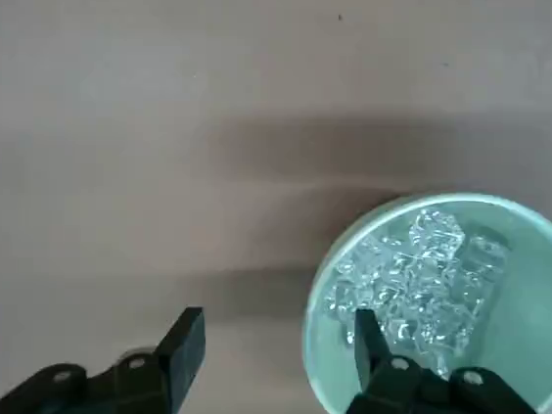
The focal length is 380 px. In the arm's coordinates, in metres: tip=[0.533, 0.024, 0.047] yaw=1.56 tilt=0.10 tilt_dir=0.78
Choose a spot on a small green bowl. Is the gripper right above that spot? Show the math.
Small green bowl: at (539, 298)
Spot straight below the gripper: (280, 276)
Error right in the picture ≈ 0.119 m
Error up in the picture ≈ 0.001 m
Picture right, in the arm's axes = (cos(yaw), sin(yaw)) = (cos(1.56), sin(1.56)) = (0.011, 1.000)
Picture up, in the arm's axes = (-sin(yaw), cos(yaw)) = (-1.000, 0.011)
Move = error right × picture right + error up × picture up = 0.119 × (0.011, 1.000) + 0.001 × (-1.000, 0.011) = (0.000, 0.119) m
Goal = tip + move = (0.533, 0.024) + (0.000, 0.119) = (0.533, 0.143) m
Length of the move = √(0.000² + 0.119²) = 0.119 m
Lined up (within 0.02 m)? 0.119 ≥ 0.02, so no
